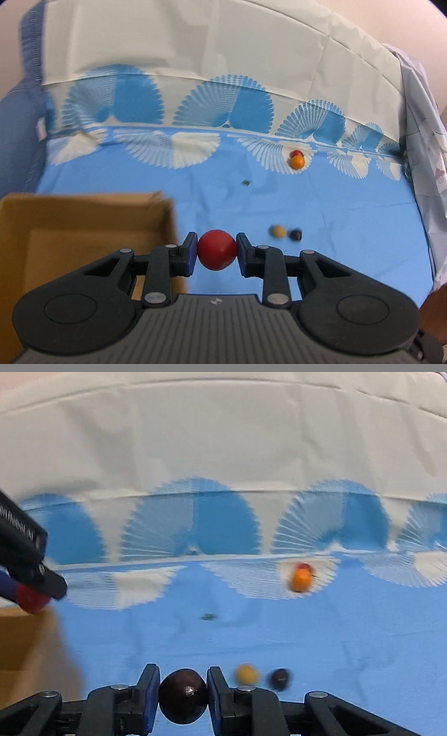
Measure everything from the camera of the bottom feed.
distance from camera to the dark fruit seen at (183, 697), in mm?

The camera is 112 mm from the dark fruit seen at (183, 697).

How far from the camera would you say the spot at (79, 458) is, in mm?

562 mm.

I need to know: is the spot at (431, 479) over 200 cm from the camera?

No

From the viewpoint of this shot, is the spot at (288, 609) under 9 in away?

No

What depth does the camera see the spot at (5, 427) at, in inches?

Its depth is about 20.6 in.

